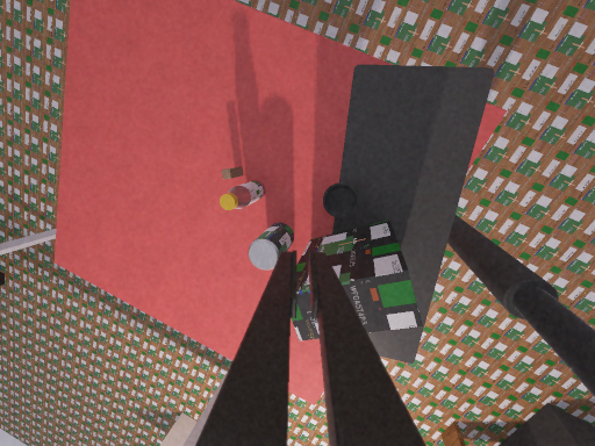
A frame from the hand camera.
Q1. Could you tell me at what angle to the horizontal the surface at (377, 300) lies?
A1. around 0°

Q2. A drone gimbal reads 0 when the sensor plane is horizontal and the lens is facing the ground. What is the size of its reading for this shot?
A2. around 21°

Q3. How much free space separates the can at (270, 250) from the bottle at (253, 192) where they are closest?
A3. around 6.5 centimeters

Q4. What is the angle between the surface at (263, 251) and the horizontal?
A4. around 0°

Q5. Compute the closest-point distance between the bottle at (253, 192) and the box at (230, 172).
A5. around 2.1 centimeters

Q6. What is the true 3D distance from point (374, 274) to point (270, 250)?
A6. around 21.6 centimeters

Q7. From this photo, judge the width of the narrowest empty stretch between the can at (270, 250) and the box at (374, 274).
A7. around 3.8 centimeters

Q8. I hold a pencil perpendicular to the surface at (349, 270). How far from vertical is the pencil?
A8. around 90°

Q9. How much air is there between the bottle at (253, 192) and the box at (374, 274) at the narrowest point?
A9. around 14.6 centimeters

